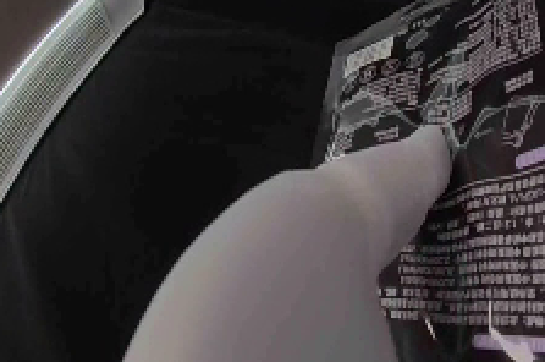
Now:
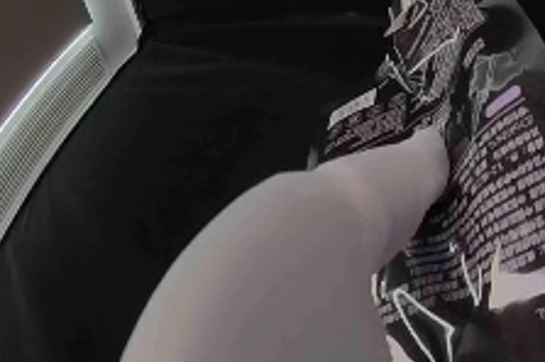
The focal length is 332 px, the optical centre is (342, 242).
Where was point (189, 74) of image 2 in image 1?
[195, 39]
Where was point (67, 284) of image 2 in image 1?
[66, 249]
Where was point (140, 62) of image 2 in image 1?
[146, 24]
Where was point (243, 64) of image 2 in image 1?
[251, 32]
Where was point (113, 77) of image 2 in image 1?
[118, 38]
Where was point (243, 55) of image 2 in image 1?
[251, 22]
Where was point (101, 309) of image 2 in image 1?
[100, 276]
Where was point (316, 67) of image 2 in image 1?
[325, 39]
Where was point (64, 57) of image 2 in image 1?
[69, 18]
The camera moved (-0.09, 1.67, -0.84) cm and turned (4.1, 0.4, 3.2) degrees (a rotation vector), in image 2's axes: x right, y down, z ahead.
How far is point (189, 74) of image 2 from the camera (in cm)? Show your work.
Match in image 1: (195, 39)
Lens distortion: too large to triangulate
Estimated depth ≈ 109.4 cm
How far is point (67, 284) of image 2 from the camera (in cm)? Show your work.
Match in image 1: (66, 249)
Lens distortion: too large to triangulate
Estimated depth ≈ 72.8 cm
